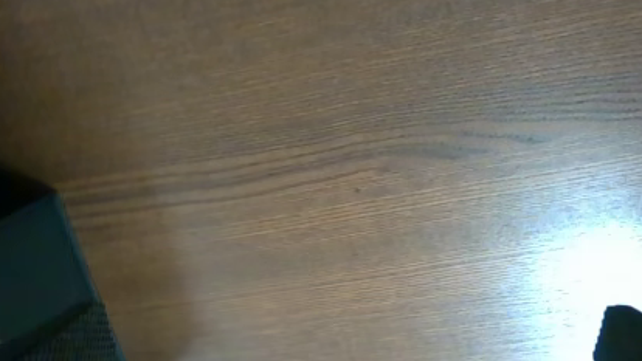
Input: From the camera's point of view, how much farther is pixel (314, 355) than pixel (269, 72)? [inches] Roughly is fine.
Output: roughly 3 inches
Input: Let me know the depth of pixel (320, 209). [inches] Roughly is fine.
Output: roughly 13 inches
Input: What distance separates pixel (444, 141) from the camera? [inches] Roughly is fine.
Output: roughly 12 inches
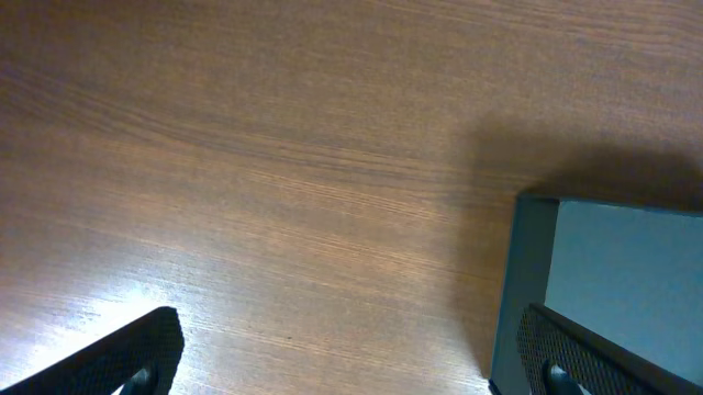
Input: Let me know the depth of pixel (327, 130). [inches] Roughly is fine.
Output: roughly 14 inches
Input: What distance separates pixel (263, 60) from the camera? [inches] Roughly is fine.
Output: roughly 14 inches
